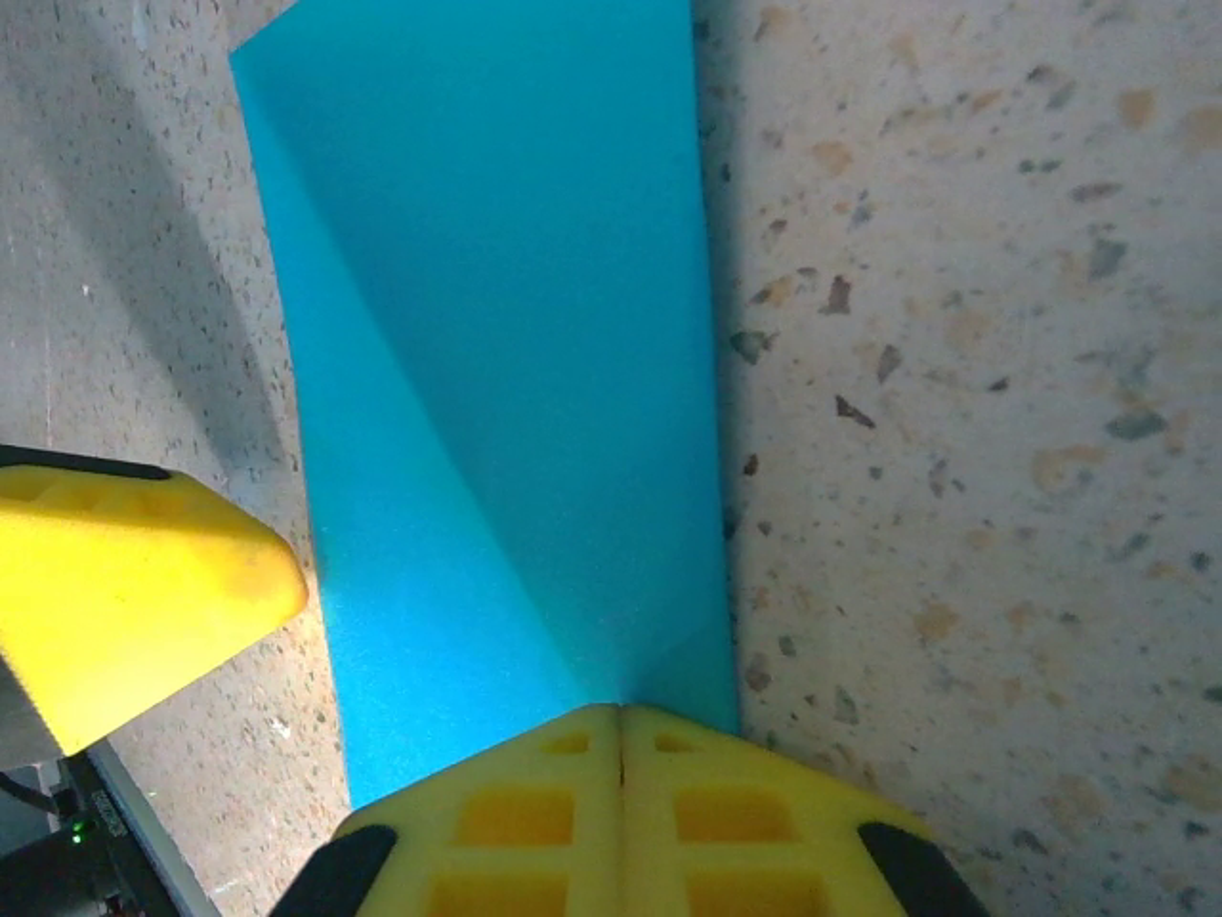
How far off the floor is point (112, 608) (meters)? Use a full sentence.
Measured up from the floor, point (112, 608) is at 0.034 m.
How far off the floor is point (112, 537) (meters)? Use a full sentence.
Measured up from the floor, point (112, 537) is at 0.033 m.
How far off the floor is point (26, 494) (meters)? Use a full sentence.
Relative to the floor, the height of point (26, 494) is 0.042 m.
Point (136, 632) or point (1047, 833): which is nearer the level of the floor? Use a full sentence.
The one that's lower is point (1047, 833).
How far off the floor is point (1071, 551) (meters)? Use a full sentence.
Measured up from the floor, point (1071, 551) is at 0.000 m.
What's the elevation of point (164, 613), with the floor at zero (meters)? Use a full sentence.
Relative to the floor, the height of point (164, 613) is 0.027 m.
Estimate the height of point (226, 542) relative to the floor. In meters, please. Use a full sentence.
Point (226, 542) is 0.018 m above the floor.
